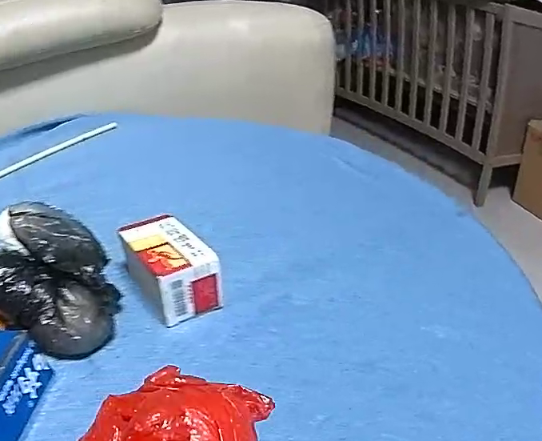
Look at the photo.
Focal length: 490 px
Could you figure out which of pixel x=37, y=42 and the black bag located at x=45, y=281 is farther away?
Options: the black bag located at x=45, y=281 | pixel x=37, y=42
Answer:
pixel x=37, y=42
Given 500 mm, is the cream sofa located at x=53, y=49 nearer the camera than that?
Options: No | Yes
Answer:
No
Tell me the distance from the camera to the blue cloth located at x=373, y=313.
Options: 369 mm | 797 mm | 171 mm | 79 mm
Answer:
369 mm
